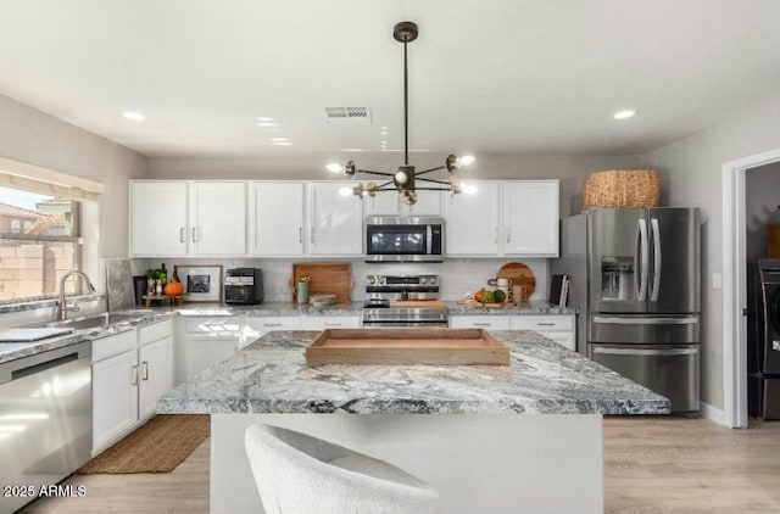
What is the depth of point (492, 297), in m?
4.316
